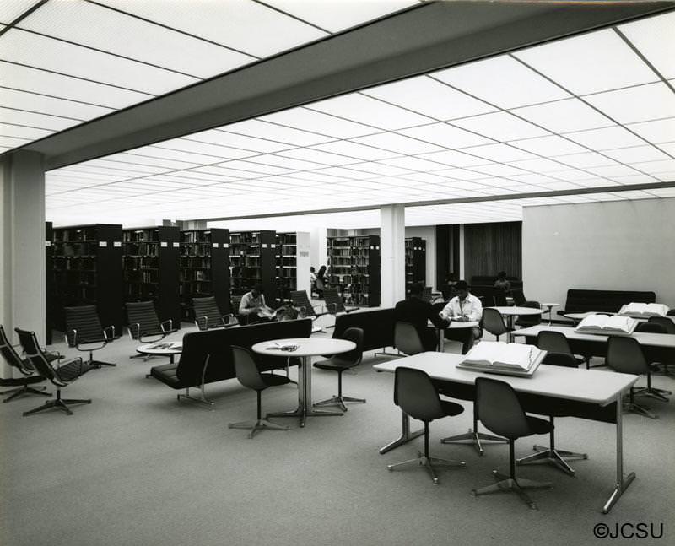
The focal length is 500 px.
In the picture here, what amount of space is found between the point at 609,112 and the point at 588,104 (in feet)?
1.33

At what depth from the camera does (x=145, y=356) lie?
834 centimetres

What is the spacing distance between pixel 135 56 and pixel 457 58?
7.52ft

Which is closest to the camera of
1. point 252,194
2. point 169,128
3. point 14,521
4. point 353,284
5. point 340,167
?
point 14,521

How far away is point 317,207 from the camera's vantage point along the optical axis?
43.1ft

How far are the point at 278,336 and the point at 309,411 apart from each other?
118 cm

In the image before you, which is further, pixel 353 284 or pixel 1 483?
pixel 353 284

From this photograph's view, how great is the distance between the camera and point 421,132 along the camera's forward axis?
5.32 m

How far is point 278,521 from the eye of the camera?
3.10 metres

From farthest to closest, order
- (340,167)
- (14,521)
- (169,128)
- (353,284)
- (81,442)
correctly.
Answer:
(353,284), (340,167), (169,128), (81,442), (14,521)

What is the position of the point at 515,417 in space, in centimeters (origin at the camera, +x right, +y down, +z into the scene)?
(115, 94, 322)

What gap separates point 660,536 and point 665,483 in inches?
32.5

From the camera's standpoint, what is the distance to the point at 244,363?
4.64m

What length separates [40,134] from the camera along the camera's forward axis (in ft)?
18.2

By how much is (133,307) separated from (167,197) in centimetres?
352

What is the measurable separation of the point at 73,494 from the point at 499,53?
4255 mm

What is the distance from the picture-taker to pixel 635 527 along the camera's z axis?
3014 millimetres

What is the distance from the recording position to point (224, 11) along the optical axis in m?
2.88

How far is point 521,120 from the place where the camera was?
4.88 metres

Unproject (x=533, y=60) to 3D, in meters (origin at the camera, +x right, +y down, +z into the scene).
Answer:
(1.38, -1.50, 3.50)

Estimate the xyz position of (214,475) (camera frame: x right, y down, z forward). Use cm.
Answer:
(-94, 154, 379)

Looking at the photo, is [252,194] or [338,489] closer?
[338,489]

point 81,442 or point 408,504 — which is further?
point 81,442
